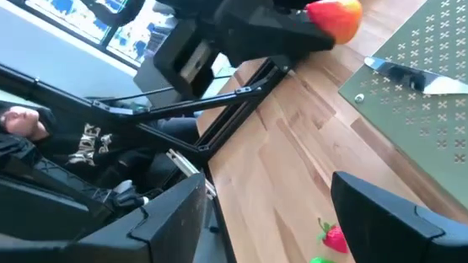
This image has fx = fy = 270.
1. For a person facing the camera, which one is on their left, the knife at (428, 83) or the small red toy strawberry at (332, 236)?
the knife
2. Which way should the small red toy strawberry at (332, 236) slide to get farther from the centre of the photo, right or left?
right
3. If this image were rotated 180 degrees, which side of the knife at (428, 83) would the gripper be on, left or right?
right
